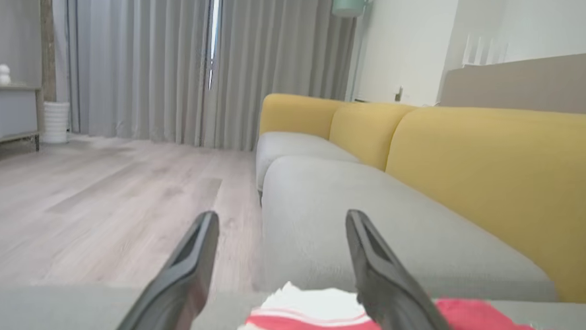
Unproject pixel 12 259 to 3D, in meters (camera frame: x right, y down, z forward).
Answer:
(-0.929, 0.310, 0.975)

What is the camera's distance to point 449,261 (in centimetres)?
62.7

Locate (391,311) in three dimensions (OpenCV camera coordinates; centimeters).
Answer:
(2.3, 3.4, 7.2)

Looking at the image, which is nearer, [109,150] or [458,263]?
[458,263]

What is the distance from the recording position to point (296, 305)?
38.0 cm

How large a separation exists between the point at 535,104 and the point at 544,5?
677mm

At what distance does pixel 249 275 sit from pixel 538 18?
1771 millimetres

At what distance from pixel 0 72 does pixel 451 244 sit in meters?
3.007

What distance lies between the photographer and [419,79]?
2099 mm

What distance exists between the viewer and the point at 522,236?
2.612 ft

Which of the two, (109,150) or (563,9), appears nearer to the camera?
(563,9)

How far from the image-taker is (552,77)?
1167 millimetres

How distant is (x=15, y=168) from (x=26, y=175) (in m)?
0.184

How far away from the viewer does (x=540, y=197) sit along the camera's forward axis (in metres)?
0.772

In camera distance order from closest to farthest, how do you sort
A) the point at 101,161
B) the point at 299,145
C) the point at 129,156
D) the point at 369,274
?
1. the point at 369,274
2. the point at 299,145
3. the point at 101,161
4. the point at 129,156

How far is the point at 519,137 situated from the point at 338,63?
116.78 inches

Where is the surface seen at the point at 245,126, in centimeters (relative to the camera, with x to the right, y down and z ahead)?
(-53.3, -42.8, 364.7)

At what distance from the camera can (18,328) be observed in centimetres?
28.2

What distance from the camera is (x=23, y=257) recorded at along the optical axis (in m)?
1.000

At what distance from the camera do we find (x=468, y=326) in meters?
0.304

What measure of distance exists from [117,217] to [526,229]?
4.983 ft

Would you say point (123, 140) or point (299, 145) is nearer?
point (299, 145)

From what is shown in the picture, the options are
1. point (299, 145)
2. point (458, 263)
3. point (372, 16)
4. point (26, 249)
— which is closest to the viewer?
point (458, 263)
